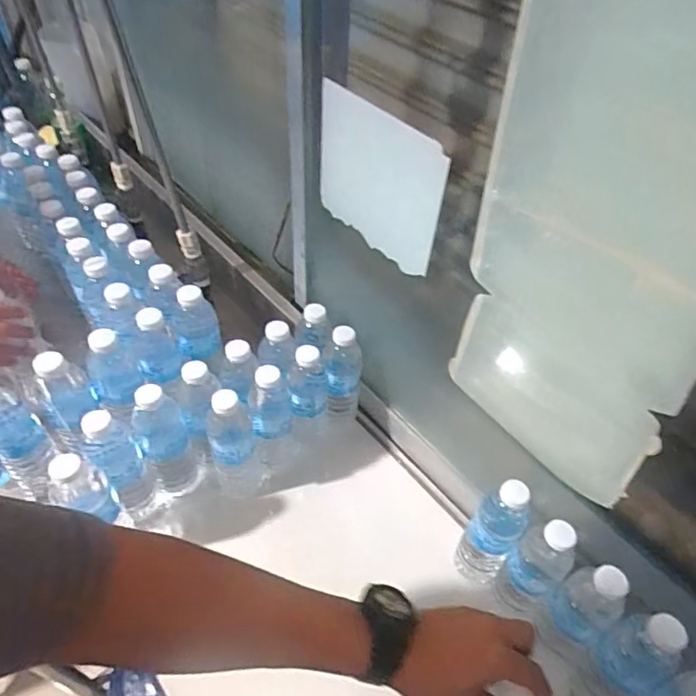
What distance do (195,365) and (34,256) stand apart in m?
0.556

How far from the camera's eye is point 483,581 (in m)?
0.701

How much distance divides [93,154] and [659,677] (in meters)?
1.323

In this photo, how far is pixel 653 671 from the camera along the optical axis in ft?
1.705

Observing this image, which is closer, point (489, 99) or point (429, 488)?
point (489, 99)

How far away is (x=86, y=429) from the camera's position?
23.72 inches

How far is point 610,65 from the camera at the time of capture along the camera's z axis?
0.408 metres

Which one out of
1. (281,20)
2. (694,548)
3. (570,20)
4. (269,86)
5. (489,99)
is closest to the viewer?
(570,20)

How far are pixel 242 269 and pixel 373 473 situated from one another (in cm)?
40.7

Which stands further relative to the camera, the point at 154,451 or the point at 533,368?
the point at 154,451

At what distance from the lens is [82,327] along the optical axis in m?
0.935

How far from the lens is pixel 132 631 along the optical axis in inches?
14.37

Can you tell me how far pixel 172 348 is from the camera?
73.4 cm

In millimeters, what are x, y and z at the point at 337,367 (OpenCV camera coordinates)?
(-15, 28, 765)

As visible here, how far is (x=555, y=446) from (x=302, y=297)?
46.1 cm

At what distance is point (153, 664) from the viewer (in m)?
0.371

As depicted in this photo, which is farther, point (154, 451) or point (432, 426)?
point (432, 426)

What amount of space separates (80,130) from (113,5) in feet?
1.135

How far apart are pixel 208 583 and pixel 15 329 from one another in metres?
0.494

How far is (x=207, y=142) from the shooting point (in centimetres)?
159.9

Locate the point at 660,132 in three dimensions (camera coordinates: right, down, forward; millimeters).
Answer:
(250, -172, 404)

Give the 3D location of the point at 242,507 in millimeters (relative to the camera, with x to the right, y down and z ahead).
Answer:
(-155, 235, 776)

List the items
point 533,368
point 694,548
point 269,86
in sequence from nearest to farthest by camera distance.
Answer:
point 533,368
point 694,548
point 269,86
